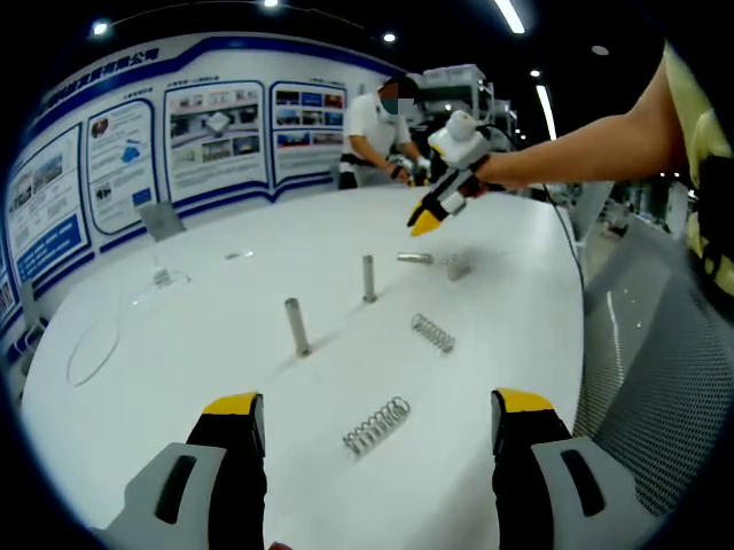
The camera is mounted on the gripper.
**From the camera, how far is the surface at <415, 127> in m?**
Looks like 2.098 metres.

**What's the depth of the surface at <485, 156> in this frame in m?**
Close to 0.289 metres.

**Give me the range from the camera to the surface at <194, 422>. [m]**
Close to 0.136 metres.

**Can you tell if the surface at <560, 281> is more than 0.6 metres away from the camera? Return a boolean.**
false

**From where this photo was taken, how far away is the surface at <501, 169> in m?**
Its depth is about 0.283 metres.

